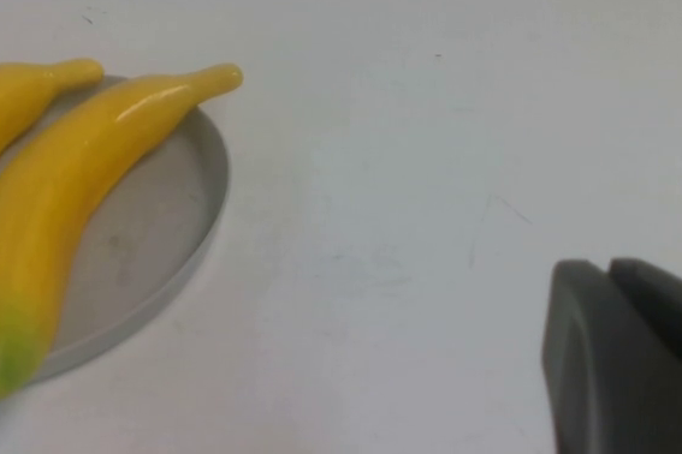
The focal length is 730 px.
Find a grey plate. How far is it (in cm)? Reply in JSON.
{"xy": [175, 225], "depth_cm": 32.9}
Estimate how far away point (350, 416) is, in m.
0.258
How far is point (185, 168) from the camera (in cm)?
35.9
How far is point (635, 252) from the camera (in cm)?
31.2
